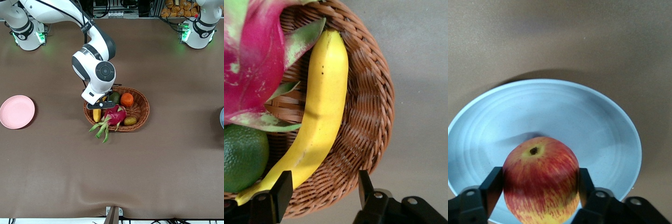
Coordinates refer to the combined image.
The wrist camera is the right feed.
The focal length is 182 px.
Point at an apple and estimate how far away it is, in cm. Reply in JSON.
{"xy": [541, 180], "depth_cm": 12.7}
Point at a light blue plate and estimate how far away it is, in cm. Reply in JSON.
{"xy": [542, 112], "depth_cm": 17.1}
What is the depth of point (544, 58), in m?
0.15
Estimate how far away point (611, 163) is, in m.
0.20
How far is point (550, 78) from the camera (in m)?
0.16
